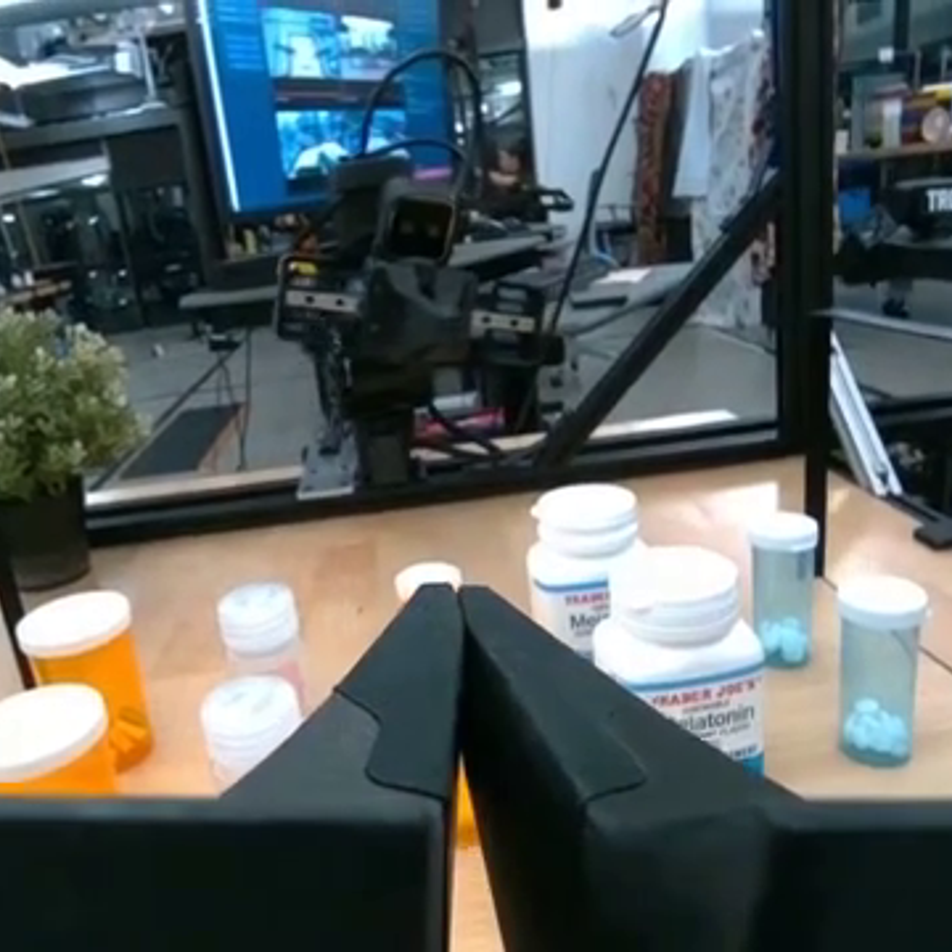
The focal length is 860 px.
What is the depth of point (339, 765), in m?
0.06
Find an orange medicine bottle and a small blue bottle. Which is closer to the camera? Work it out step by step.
Orange medicine bottle: pixel (30, 744), depth ~ 26.3 cm
Small blue bottle: pixel (781, 532), depth ~ 34.3 cm
Depths: 26.3 < 34.3
Answer: orange medicine bottle
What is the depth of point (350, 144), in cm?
150.1
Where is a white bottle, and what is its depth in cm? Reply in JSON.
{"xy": [675, 643], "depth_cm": 26.3}
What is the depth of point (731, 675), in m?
0.27
